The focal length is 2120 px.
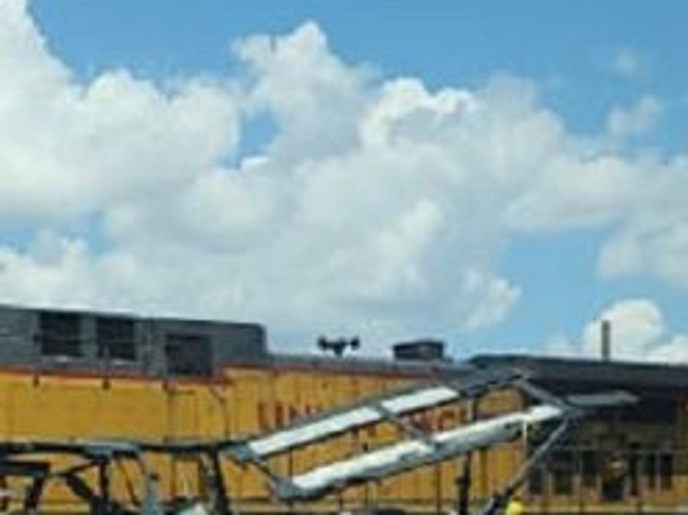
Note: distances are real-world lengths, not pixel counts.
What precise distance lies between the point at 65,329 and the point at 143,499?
15.8 ft

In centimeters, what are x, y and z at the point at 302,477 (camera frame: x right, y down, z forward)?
(-54, 280, 2718)

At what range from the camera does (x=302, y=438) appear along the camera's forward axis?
2535 cm

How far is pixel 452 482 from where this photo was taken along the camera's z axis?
1284 inches

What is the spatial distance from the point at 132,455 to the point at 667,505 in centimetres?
1411

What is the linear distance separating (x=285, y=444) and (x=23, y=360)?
4.40 meters

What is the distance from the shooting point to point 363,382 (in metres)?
31.9

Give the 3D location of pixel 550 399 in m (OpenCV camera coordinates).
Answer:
(2.52, 1.74, 26.43)

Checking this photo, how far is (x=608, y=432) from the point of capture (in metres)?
35.1

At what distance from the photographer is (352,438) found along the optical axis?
99.8 feet

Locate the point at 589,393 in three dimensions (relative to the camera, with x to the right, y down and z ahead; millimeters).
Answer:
(3866, 2153, 34066)

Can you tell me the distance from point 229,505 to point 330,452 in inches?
147

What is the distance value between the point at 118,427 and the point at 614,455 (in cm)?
988

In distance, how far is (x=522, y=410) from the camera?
28280 mm

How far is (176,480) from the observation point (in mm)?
28860

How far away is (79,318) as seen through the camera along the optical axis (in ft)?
93.9

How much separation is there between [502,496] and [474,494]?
7.77m

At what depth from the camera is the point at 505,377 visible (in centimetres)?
2662
